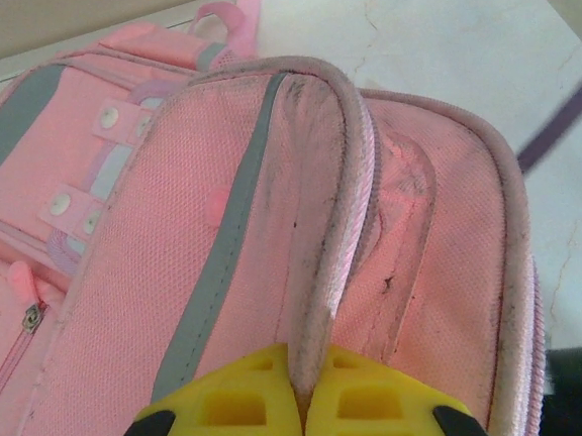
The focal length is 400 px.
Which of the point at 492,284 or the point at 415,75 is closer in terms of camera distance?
the point at 492,284

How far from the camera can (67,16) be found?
14.70 inches

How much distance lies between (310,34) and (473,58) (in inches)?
7.35

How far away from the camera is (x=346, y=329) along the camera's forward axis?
0.322ft

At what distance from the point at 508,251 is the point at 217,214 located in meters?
0.09

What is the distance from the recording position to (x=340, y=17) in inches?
16.88

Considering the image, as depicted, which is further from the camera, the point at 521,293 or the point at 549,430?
the point at 549,430

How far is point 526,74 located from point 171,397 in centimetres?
51.5

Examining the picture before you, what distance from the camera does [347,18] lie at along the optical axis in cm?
43.0

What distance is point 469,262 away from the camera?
9.4cm

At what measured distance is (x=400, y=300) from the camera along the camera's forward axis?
100mm

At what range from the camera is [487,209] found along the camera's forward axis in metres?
0.10

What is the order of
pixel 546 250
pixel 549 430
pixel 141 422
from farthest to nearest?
pixel 546 250, pixel 549 430, pixel 141 422

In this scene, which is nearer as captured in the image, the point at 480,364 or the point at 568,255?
the point at 480,364

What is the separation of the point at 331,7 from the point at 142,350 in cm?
41.6

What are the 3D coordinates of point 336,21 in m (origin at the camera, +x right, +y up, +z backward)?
(0.050, 0.212, -0.426)

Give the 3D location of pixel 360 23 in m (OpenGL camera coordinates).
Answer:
(0.076, 0.212, -0.430)

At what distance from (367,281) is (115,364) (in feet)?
0.31

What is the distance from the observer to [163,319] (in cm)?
13.4

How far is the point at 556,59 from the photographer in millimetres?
461

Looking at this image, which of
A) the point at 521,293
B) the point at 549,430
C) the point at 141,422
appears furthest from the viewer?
the point at 549,430

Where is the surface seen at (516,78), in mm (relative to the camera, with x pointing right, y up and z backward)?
(256, 158, -442)

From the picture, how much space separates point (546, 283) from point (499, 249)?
0.34 meters
